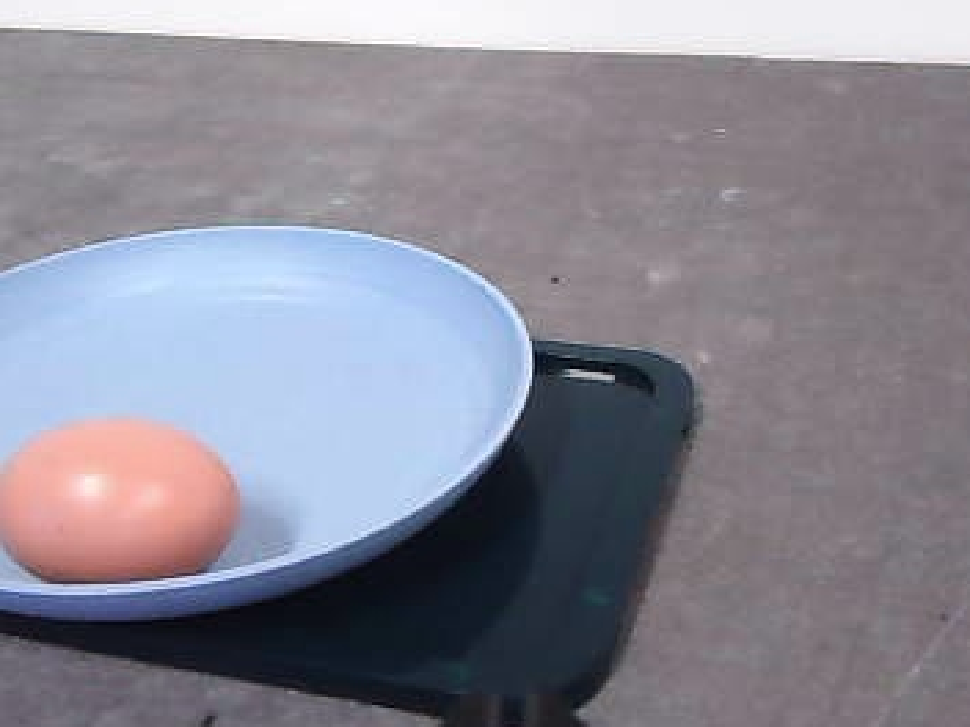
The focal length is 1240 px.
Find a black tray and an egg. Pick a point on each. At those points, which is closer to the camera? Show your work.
Black tray: pixel (566, 552), depth ≈ 32.7 cm
Egg: pixel (117, 497), depth ≈ 28.8 cm
Depths: 28.8 < 32.7
Closer: egg
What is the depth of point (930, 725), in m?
0.279
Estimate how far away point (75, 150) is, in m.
0.605
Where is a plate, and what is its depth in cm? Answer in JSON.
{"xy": [387, 362], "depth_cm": 39.8}
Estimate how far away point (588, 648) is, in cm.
29.0
